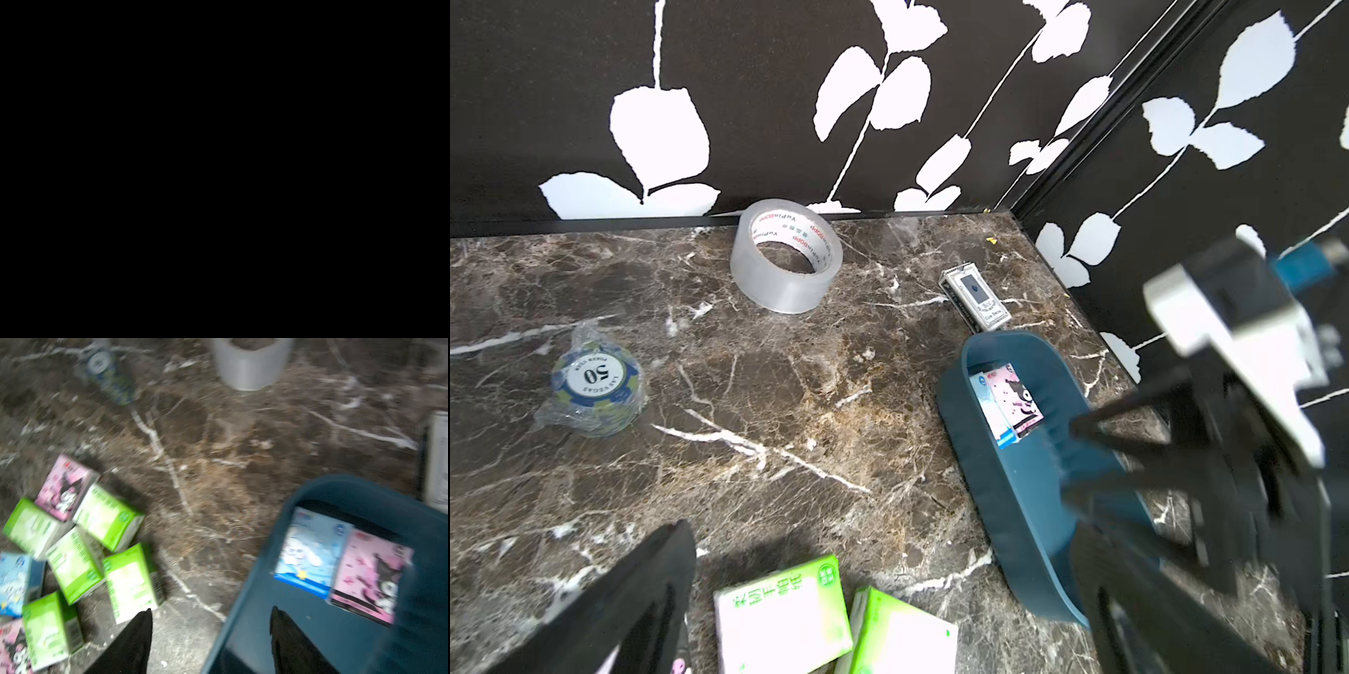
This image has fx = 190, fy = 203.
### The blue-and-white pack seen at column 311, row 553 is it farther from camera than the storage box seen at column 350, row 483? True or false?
true

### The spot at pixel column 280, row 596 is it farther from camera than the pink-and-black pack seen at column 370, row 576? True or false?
true

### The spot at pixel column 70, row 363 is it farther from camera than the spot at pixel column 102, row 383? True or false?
true

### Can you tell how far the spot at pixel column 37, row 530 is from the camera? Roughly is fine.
225 millimeters

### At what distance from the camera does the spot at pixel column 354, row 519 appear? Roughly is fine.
214 millimeters

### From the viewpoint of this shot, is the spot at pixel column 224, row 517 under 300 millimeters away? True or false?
true

